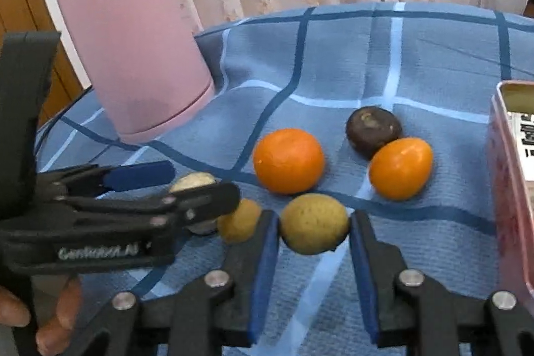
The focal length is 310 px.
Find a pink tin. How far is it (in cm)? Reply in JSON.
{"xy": [514, 180], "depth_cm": 12.9}
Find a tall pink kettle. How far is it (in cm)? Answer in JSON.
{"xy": [130, 33], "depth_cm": 25.3}
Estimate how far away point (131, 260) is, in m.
0.101
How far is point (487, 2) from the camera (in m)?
1.950
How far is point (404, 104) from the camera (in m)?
0.246
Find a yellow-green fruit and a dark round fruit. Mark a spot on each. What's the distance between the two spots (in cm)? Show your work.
Yellow-green fruit: pixel (314, 224), depth: about 10.8 cm
Dark round fruit: pixel (373, 124), depth: about 21.6 cm
Difference in the image plane: about 5.9 cm
Depth difference = 21.6 - 10.8 = 10.8 cm
Distance = sqrt(difference in the image plane^2 + depth difference^2) = sqrt(5.9^2 + 10.8^2) = 12.3 cm
